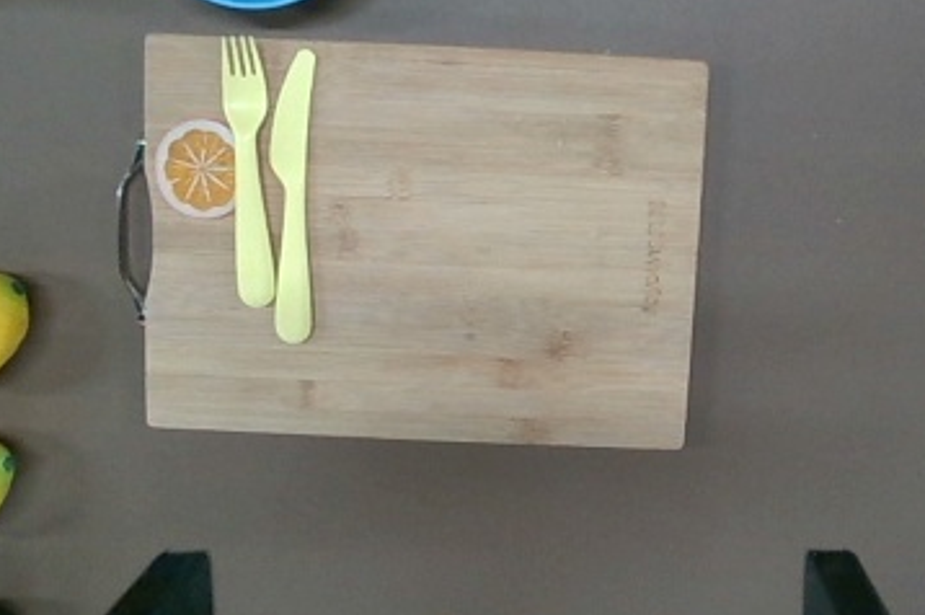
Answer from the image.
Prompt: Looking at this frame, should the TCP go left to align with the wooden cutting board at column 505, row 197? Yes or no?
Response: Yes

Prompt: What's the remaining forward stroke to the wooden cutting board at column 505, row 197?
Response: Roughly 17.1 inches

